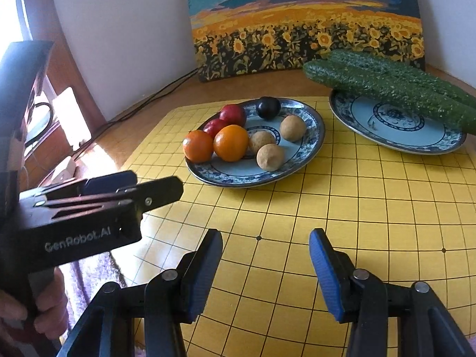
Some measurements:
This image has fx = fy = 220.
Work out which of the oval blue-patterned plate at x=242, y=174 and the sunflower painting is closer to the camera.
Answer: oval blue-patterned plate
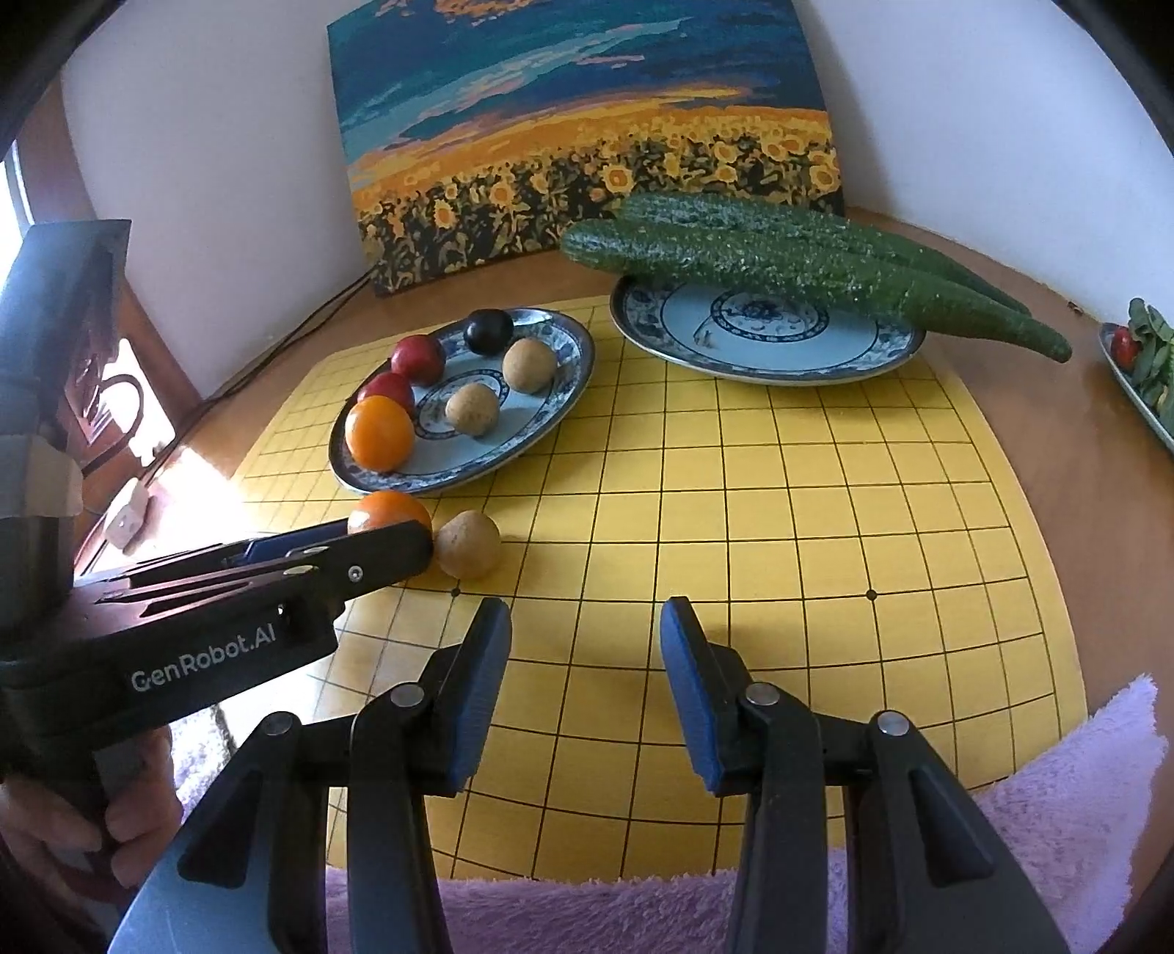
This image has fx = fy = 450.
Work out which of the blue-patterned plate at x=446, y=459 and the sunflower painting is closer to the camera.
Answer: blue-patterned plate
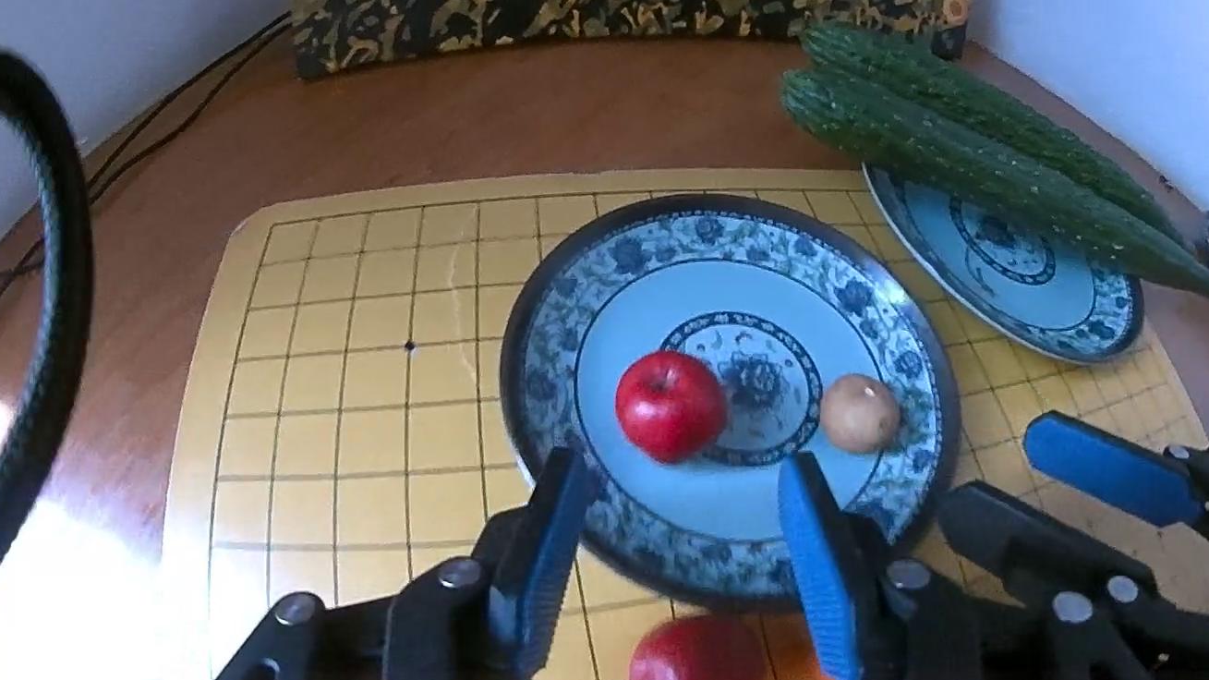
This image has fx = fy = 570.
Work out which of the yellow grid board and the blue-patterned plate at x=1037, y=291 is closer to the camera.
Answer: yellow grid board
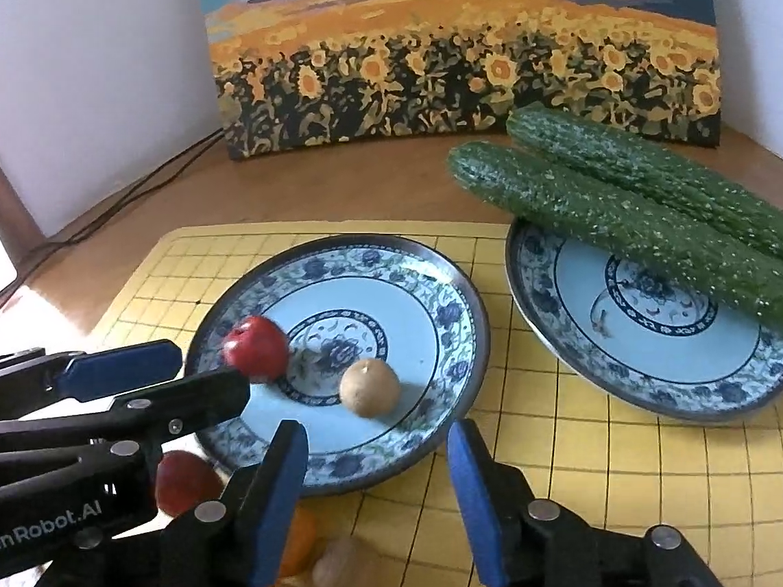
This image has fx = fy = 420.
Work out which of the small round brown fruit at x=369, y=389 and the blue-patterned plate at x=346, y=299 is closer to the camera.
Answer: small round brown fruit
